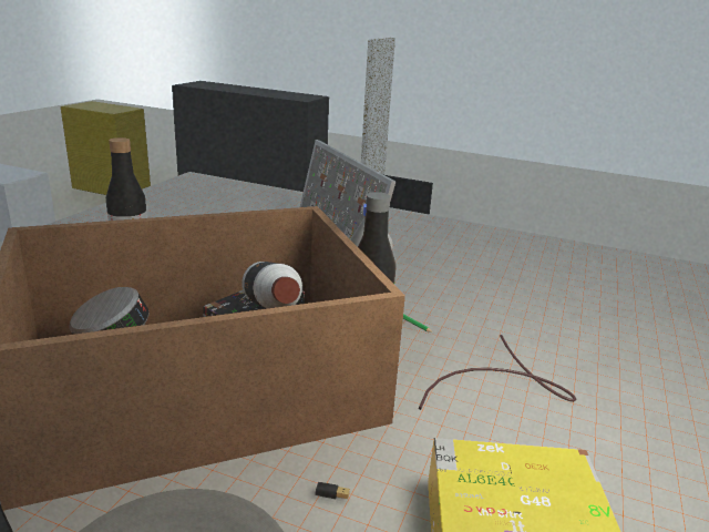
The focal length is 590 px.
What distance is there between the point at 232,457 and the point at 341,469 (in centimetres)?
11.7

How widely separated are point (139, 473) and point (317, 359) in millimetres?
209

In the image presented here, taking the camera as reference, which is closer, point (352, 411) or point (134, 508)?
point (134, 508)

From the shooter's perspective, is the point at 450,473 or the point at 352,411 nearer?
the point at 450,473

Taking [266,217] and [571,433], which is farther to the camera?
[266,217]

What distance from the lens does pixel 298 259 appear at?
2.939 ft

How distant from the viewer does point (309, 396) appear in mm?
638

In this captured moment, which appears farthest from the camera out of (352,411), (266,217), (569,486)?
(266,217)

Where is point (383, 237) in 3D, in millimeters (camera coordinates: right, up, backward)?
(37, 36, -755)

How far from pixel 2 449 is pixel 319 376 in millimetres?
296

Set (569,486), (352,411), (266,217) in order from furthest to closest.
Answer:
1. (266,217)
2. (352,411)
3. (569,486)

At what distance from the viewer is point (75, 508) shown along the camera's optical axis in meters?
0.566

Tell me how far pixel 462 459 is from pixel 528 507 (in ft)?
0.246

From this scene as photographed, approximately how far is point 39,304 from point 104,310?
147mm

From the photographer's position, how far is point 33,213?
80.73 inches

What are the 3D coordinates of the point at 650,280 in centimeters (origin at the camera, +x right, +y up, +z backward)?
(56.4, -2.8, -112.0)

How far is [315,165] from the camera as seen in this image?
1.189m

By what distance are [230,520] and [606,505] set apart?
1.109 ft

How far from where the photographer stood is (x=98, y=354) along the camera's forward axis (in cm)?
53.2

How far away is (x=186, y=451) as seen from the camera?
0.609 m

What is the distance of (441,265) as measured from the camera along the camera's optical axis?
3.718 feet

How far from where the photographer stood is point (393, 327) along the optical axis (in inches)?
25.31

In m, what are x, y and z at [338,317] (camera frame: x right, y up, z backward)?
(-0.016, -0.053, -0.611)
